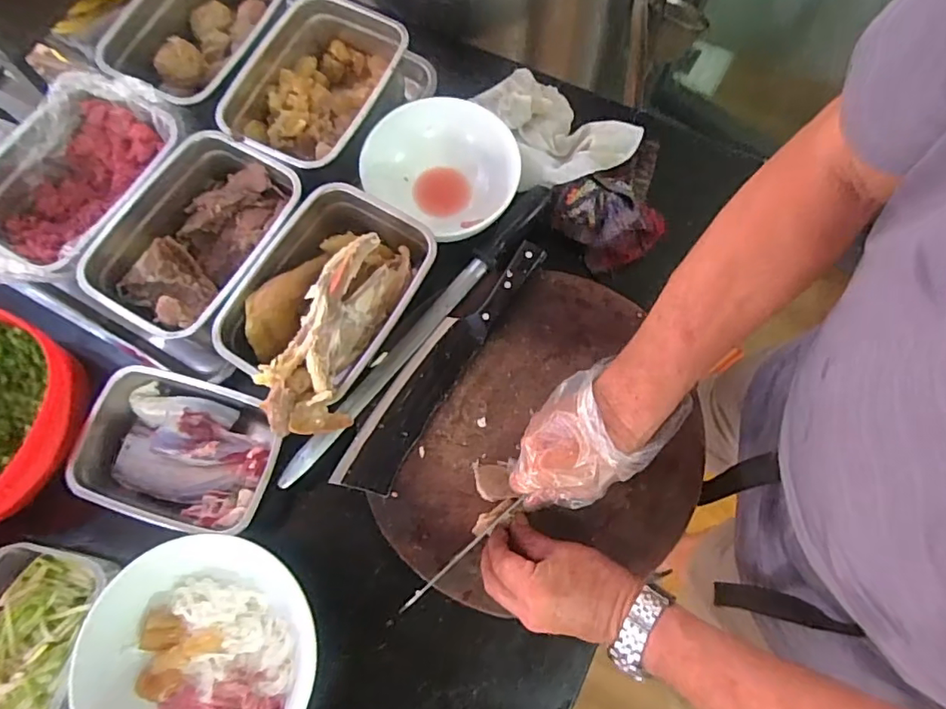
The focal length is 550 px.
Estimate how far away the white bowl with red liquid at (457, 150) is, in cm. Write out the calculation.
Opposite edges: (381, 119), (508, 206)
Real size ≈ 17.7 cm
Size in pixels = √((508 − 381)² + (206 − 119)²) = 154 px
Distance = focal length × real size / size in pixels = 550 × 17.7 / 154 = 63.2 cm
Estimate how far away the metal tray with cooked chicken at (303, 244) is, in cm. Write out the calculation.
Opposite edges: (367, 194), (249, 376)
Real size ≈ 21.5 cm
Size in pixels = √((367 − 249)² + (376 − 194)²) = 217 px
Distance = focal length × real size / size in pixels = 550 × 21.5 / 217 = 54.5 cm
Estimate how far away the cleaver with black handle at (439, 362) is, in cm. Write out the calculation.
Opposite edges: (527, 241), (361, 490)
Real size ≈ 30.2 cm
Size in pixels = √((527 − 361)² + (490 − 241)²) = 299 px
Distance = focal length × real size / size in pixels = 550 × 30.2 / 299 = 55.6 cm
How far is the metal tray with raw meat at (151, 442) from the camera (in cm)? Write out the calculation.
Opposite edges: (85, 423), (270, 479)
Real size ≈ 19.2 cm
Size in pixels = √((270 − 85)² + (479 − 423)²) = 193 px
Distance = focal length × real size / size in pixels = 550 × 19.2 / 193 = 54.7 cm
